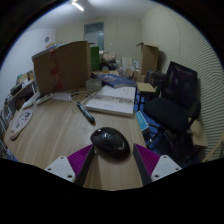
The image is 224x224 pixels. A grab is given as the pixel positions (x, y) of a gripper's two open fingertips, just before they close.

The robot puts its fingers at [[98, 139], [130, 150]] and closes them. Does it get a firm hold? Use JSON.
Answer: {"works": false, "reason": "finger_hits_object"}

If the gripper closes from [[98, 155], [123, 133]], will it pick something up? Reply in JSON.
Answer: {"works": true}

